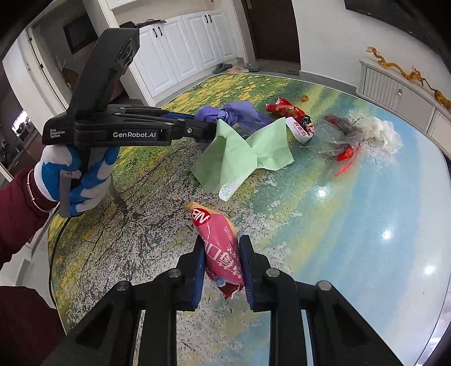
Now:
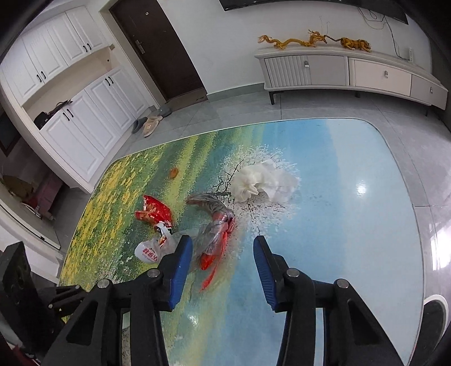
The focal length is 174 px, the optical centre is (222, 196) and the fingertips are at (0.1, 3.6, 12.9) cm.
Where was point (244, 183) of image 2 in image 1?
[372, 126]
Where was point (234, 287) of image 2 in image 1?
[358, 186]
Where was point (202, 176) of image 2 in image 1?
[332, 111]
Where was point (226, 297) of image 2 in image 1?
[351, 190]
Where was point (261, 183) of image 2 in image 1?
[382, 132]
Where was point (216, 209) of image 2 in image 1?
[354, 128]
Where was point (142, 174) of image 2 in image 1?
[265, 88]
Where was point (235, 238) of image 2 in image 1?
[359, 155]
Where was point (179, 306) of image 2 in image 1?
[306, 184]
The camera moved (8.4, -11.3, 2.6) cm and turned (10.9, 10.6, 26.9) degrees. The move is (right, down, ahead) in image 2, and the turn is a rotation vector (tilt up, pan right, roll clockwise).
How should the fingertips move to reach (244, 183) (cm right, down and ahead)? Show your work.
In image 1: (372, 126)
Lens distortion: too large to triangulate
Depth by eye ≈ 16.4 cm
Right of the camera = (x − centre x) × depth ÷ focal length = (244 − 222) × 16.4 ÷ 174 = 2.1 cm
Down from the camera = (y − centre y) × depth ÷ focal length = (183 − 196) × 16.4 ÷ 174 = -1.2 cm
From the fingertips = (right, down, depth) − fingertips = (2.1, -1.2, 16.4) − (0.1, 3.6, 12.9) = (2.0, -4.8, 3.5) cm
Would the fingertips close on that exact spot? no
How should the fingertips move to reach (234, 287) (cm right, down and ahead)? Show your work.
In image 1: (358, 186)
Lens distortion: too large to triangulate
Depth by eye ≈ 13.1 cm
Right of the camera ≈ 1.0 cm
Down from the camera ≈ 7.6 cm
From the fingertips = (right, down, depth) − fingertips = (1.0, 7.6, 13.1) − (0.1, 3.6, 12.9) = (0.9, 4.0, 0.2) cm
Would the fingertips close on that exact spot? no
